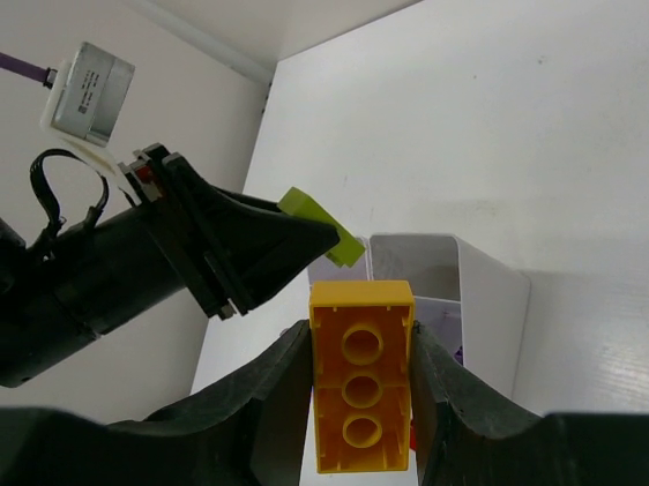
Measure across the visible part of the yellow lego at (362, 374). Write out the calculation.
Physical span ≈ 6.4 cm
Edge pixels: (361, 282), (365, 470)
Apparent span = √((365 − 361)² + (470 − 282)²) = 188 px
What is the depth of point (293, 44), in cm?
83.5
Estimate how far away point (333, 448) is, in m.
0.150
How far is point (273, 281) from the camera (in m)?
0.289
